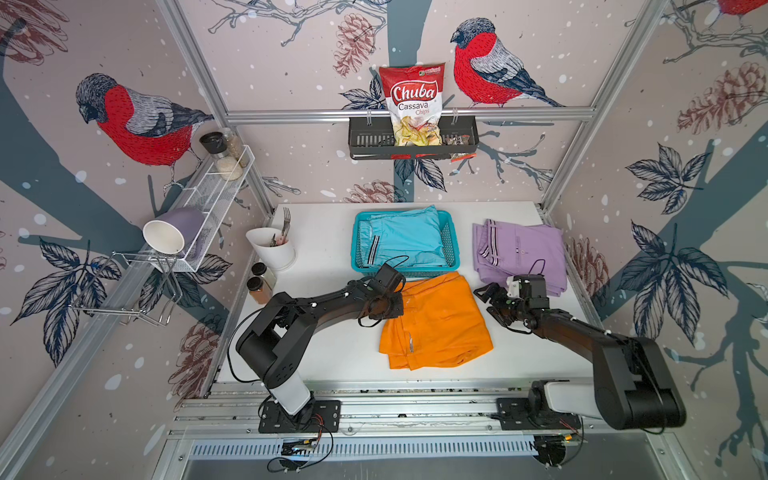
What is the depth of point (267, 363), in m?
0.45
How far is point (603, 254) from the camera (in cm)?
95.6
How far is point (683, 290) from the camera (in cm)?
68.9
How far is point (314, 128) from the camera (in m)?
1.02
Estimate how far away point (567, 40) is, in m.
0.81
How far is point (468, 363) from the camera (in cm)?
82.7
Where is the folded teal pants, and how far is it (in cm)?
(411, 237), 103.1 cm
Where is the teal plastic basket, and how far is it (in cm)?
(450, 243), 99.4 cm
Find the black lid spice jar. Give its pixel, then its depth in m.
(215, 142), 0.795 m
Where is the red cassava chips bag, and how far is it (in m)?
(413, 93), 0.815 m
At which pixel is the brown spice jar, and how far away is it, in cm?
(260, 291), 91.5 cm
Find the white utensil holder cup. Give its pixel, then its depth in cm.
(281, 257), 99.0 cm
